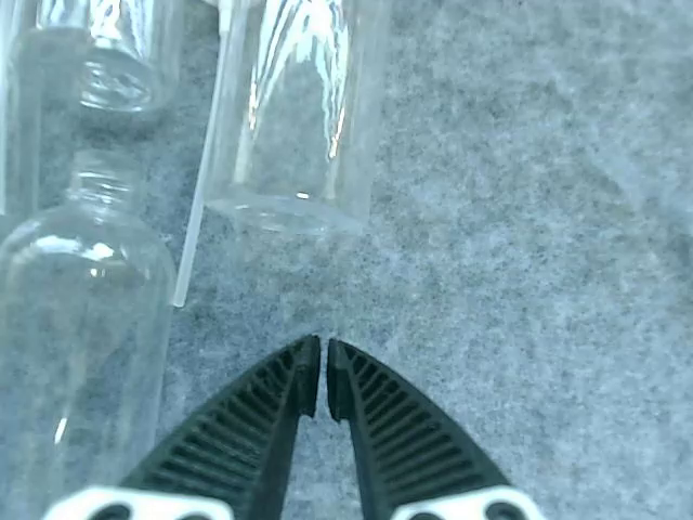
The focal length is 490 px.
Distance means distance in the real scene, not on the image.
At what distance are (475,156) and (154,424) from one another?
0.120 meters

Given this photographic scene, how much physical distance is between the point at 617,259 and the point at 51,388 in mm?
165

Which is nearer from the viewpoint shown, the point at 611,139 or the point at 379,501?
the point at 379,501

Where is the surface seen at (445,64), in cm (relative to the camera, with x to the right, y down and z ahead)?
(2.6, -5.9, 14.8)

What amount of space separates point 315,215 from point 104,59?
0.076 m

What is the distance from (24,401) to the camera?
14.2 cm

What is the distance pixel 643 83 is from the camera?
0.142 metres

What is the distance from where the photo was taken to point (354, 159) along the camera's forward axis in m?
0.145

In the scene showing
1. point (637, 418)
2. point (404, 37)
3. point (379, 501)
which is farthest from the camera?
point (404, 37)

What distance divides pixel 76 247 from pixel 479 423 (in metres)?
0.127

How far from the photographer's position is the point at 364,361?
0.115m

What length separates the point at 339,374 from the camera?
0.111 meters

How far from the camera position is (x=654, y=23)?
14.4 centimetres

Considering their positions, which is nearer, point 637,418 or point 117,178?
point 637,418

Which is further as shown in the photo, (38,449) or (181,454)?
(38,449)

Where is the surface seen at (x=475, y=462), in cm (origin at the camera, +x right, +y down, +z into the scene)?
(2.0, 3.5, 8.5)

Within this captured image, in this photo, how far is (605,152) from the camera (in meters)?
0.140

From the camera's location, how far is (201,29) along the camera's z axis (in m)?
0.155

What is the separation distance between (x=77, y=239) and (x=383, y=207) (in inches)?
3.64

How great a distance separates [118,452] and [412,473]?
96 mm

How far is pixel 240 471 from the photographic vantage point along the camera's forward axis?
0.083 meters

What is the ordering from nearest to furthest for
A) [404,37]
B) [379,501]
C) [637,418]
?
[379,501] → [637,418] → [404,37]

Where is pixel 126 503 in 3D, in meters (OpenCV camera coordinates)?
(-0.034, 0.035, 0.072)
